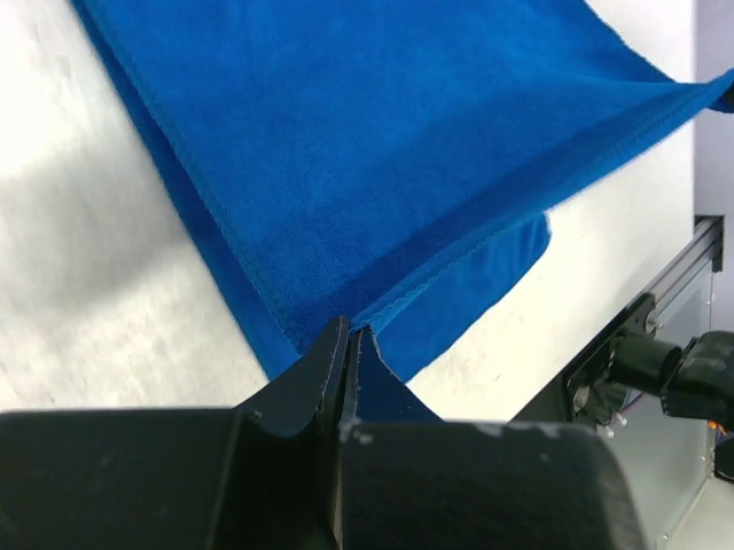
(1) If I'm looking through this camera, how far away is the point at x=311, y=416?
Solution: 7.2 centimeters
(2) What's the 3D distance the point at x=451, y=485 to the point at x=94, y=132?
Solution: 21.9 centimeters
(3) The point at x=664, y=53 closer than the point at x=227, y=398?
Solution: no
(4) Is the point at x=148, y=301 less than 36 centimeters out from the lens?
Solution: yes
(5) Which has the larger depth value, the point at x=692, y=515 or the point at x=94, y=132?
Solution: the point at x=692, y=515
